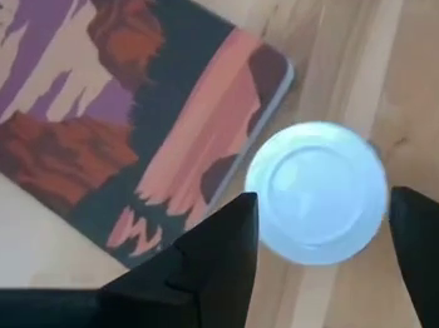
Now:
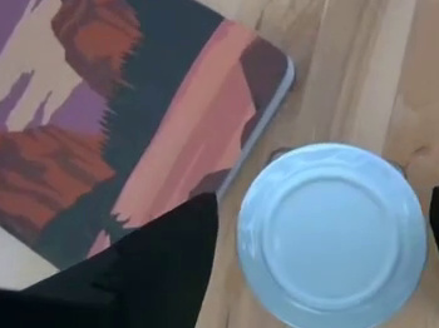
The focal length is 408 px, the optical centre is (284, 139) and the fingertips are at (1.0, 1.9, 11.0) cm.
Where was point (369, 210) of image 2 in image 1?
[345, 172]
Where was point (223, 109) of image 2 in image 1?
[232, 104]
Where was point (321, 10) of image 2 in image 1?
[318, 21]
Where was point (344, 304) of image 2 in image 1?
[326, 240]
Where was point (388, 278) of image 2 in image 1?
[355, 224]
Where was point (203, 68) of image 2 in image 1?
[216, 68]
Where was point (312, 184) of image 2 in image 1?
[300, 152]
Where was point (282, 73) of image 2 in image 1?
[284, 73]
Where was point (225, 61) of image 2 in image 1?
[234, 63]
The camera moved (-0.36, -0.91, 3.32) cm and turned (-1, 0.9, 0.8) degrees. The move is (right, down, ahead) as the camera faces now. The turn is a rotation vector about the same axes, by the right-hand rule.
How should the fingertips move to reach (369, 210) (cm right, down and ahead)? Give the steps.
In image 1: (345, 172)
Lens distortion: small
Without the rotation = (345, 172) rotated by (1, -0.9, -0.8) degrees = (339, 164)
Parallax in y = 164 - 210 = -46 px
Pixels from centre = 164 - 139 = 25 px
Depth = (focal length · move down - pixels from centre · move ahead) / parallax = (408 · (-0.91) - 25 · 3.32) / (-46) = (-371.28 - 83) / (-46) = -454.28 / (-46) = 9.9 cm
Right of the camera = (x - centre x) · depth / focal length = (369 - 284) · 9.9 / 408 = 2.1 cm
Down from the camera = (y - centre y) · depth / focal length = (210 - 139) · 9.9 / 408 = 1.7 cm
Offset = (right, down, depth) - fingertips = (2.1, 1.7, 9.9) - (1.0, 1.9, 11.0) = (1.1, -0.2, -1.1) cm
Between the fingers? yes
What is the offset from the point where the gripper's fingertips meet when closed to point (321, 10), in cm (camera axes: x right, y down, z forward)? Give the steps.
In image 1: (318, 21)
Lens distortion: small
Without the rotation = (318, 21) rotated by (1, -0.9, -0.8) degrees = (310, 13)
Parallax in x = 310 - 321 = -11 px
Pixels from centre = 310 - 284 = 26 px
Depth = (focal length · move right - pixels from centre · move ahead) / parallax = (408 · (-0.36) - 26 · 3.32) / (-11) = (-146.88 - 86.32) / (-11) = -233.2 / (-11) = 21.2 cm
Right of the camera = (x - centre x) · depth / focal length = (321 - 284) · 21.2 / 408 = 1.9 cm
Down from the camera = (y - centre y) · depth / focal length = (10 - 139) · 21.2 / 408 = -6.7 cm
Offset = (right, down, depth) - fingertips = (1.9, -6.7, 21.2) - (1.0, 1.9, 11.0) = (0.9, -8.6, 10.2) cm
Between the fingers? no
